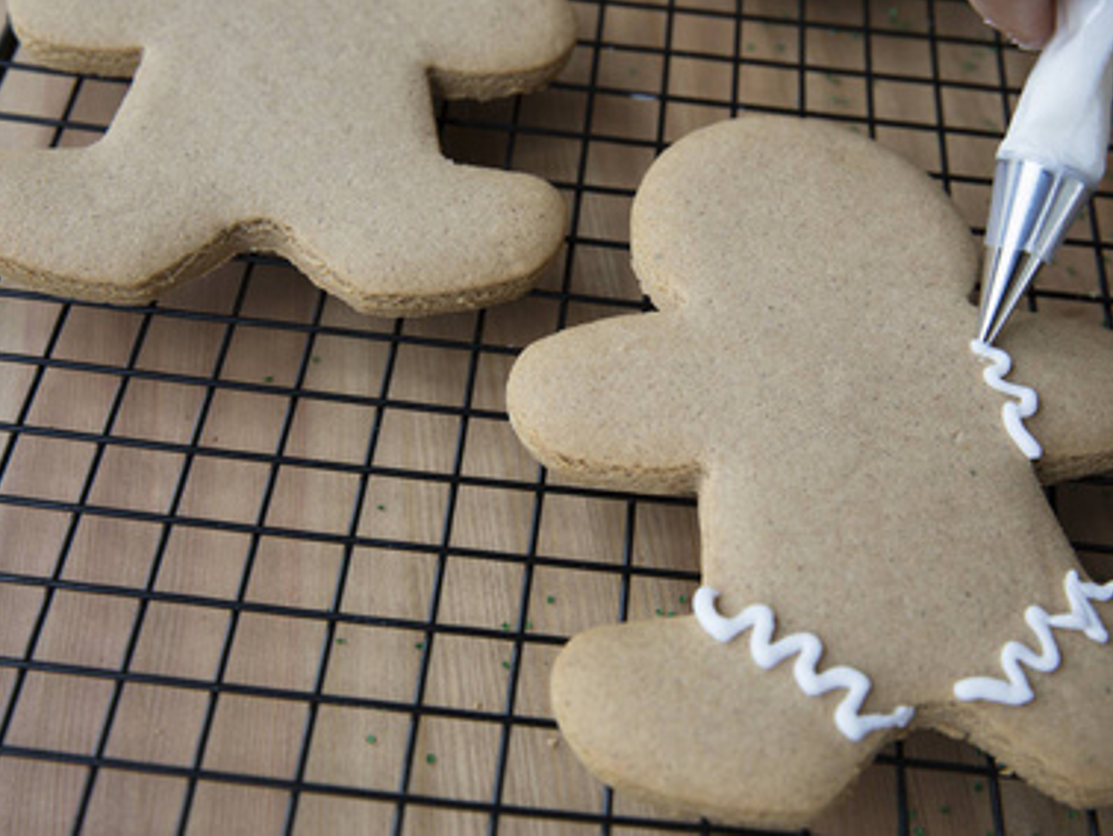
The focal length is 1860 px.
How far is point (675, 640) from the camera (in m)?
0.307
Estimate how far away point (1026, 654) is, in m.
0.307
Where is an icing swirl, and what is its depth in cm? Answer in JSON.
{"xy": [802, 663], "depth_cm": 30.3}
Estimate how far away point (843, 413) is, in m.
0.327
